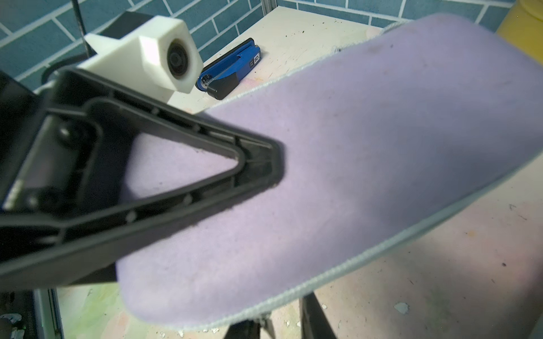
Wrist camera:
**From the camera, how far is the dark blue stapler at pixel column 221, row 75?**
Around 38.9 centimetres

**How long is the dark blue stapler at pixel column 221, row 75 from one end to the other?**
Around 15.1 centimetres

